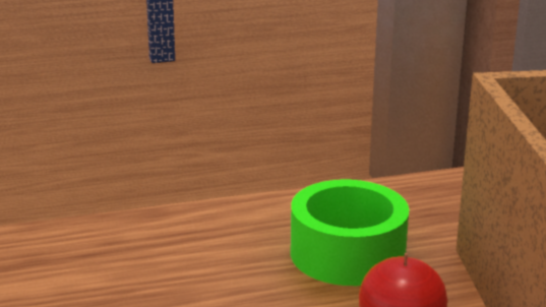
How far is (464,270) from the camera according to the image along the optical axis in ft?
2.855

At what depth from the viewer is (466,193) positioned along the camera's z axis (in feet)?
2.826

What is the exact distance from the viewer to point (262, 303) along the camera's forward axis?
823 millimetres

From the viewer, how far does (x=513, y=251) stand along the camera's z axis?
74.8 cm

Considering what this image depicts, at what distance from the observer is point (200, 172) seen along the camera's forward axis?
114.27 inches

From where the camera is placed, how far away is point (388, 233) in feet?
2.743

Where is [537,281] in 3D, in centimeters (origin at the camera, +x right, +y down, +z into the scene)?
(18.4, 8.9, 70.2)

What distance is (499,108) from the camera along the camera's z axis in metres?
0.764

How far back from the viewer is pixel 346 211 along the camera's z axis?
91.8cm

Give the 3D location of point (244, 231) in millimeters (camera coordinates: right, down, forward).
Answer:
(-26, 72, 928)

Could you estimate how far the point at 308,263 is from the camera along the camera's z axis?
2.807 feet
